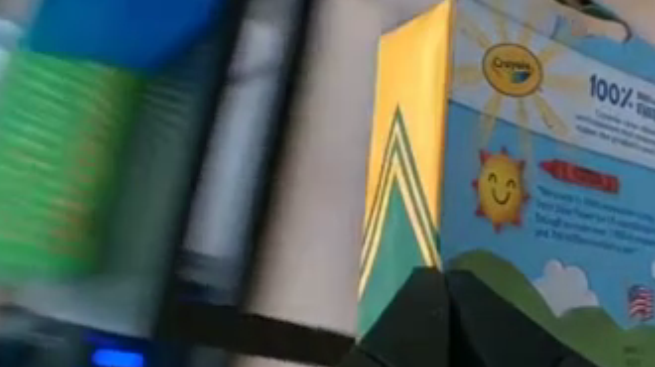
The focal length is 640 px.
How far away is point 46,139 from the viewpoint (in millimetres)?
307

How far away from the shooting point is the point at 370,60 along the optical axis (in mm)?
435

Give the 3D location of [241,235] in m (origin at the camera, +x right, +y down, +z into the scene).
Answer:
(-0.061, 0.037, 0.472)

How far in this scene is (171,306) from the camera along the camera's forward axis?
0.217m

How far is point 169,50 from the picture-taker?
0.277m

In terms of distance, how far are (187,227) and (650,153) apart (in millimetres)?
150

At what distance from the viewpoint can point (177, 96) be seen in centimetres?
26.1

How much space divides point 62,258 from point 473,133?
0.247 m

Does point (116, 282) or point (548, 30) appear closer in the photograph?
point (548, 30)

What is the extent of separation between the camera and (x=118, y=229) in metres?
0.275

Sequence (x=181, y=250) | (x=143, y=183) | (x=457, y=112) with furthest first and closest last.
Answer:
1. (x=143, y=183)
2. (x=181, y=250)
3. (x=457, y=112)

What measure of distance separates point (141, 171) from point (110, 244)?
0.115ft

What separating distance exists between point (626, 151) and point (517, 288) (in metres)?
0.039

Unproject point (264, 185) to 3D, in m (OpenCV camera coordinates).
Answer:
(-0.045, 0.002, 0.487)

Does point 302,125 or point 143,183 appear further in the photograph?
point 302,125

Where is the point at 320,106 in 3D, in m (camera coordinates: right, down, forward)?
(-0.004, -0.057, 0.476)

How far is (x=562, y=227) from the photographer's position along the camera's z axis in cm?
11.4

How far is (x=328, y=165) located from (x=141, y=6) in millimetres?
215

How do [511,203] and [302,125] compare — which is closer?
[511,203]

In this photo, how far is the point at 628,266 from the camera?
0.120 m

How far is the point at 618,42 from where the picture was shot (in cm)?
12.6

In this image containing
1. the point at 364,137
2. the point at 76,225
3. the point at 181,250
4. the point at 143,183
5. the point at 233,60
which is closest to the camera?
the point at 181,250

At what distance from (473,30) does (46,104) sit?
251 millimetres
